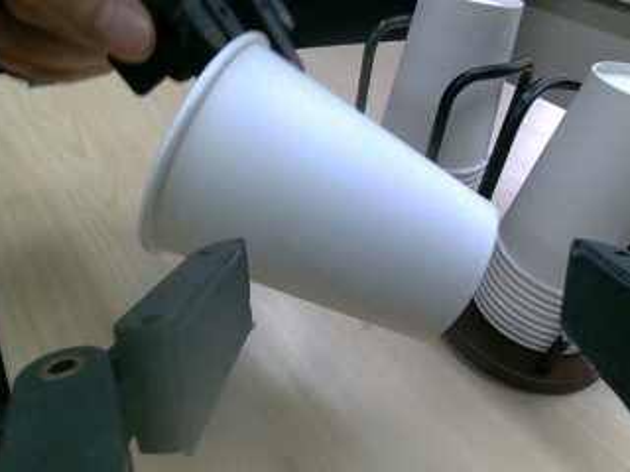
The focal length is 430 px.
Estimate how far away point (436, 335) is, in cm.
13.4
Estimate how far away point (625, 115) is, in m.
0.16
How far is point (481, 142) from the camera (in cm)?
25.0
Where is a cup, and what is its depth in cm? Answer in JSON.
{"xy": [284, 174], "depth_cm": 10.8}
